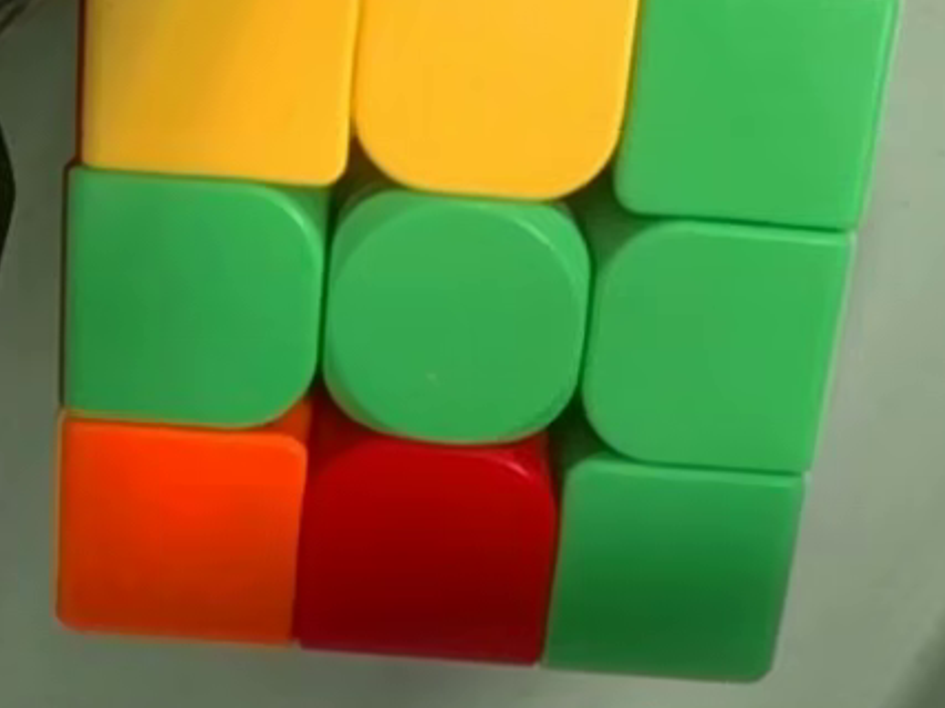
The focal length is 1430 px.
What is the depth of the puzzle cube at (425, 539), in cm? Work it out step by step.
True size: about 1.9 cm
Edge pixels: (304, 524), (554, 555)
Apparent size = sqrt((554 - 304)^2 + (555 - 524)^2) = 252 px
Depth = focal length * true size / apparent size = 1430 * 1.9 / 252 = 10.8 cm
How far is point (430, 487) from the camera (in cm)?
10.4
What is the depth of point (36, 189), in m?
0.154
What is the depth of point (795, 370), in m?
0.103
